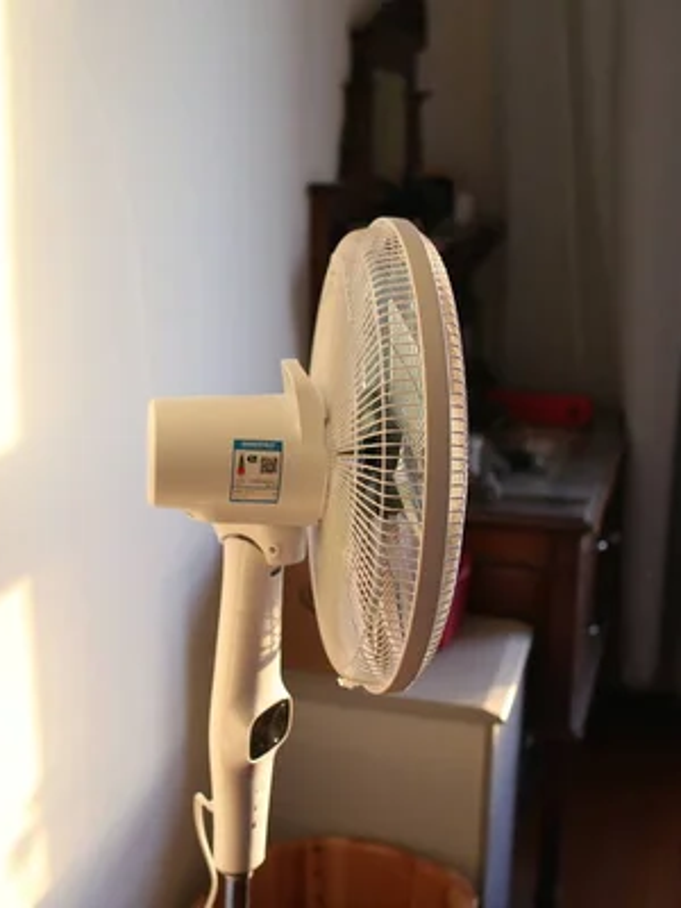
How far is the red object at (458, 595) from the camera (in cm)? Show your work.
Opposite edges: (469, 554), (446, 646)
Actual span ≈ 14.3 cm
Span in the image = sqrt((469 - 446)^2 + (646 - 554)^2) = 95 px
Focal length ≈ 1270 px
Distance from the camera = focal length * actual span / span in the image = 1270 * 14.3 / 95 = 191.2 cm
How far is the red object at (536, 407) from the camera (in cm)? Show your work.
Opposite edges: (493, 402), (594, 407)
Actual span ≈ 20.5 cm
Span in the image = sqrt((594 - 493)^2 + (407 - 402)^2) = 101 px
Distance from the camera = focal length * actual span / span in the image = 1270 * 20.5 / 101 = 257.8 cm
